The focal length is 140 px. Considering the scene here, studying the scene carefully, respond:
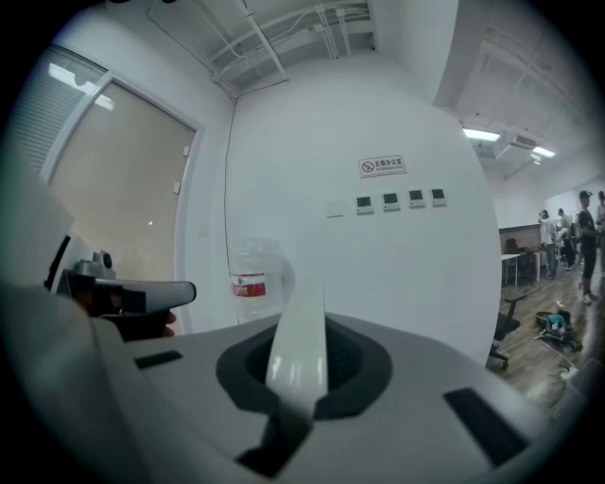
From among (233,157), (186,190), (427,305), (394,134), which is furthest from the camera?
(233,157)

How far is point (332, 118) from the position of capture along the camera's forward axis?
78.6cm

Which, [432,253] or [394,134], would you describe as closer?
[432,253]

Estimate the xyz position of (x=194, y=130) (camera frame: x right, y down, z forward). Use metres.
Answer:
(-1.032, -1.025, 0.923)

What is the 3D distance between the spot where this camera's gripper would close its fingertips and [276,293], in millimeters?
602

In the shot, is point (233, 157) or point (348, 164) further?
point (233, 157)

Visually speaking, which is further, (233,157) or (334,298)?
(233,157)

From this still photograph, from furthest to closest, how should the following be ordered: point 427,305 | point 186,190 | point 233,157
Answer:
point 233,157
point 186,190
point 427,305

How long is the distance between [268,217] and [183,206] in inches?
27.41

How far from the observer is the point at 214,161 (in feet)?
3.55

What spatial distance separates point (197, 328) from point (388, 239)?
1.41m

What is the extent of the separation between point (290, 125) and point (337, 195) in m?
0.70

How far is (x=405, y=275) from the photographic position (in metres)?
0.59

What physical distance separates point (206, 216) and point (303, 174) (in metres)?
0.86

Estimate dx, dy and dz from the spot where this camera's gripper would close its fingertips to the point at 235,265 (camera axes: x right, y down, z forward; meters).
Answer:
(-0.304, 0.055, 0.490)

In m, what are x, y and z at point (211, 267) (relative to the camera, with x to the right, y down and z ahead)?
(-0.757, 0.218, 1.017)

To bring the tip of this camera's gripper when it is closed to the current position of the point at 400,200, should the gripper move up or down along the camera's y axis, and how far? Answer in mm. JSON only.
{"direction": "up", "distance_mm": 253}

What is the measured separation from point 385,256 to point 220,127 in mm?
1841

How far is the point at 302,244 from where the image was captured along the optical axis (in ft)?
2.55

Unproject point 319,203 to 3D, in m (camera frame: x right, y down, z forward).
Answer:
(0.081, -0.205, 0.765)

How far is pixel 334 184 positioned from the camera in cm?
74.6

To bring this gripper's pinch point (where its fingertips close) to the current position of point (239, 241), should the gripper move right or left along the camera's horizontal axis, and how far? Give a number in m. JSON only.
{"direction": "left", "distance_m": 0.290}

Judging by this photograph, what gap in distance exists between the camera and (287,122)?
907 mm

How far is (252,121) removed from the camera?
105.3 centimetres

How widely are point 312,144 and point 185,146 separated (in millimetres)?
1112

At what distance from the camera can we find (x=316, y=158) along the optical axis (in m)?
0.80

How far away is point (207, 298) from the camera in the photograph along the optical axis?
0.95 m
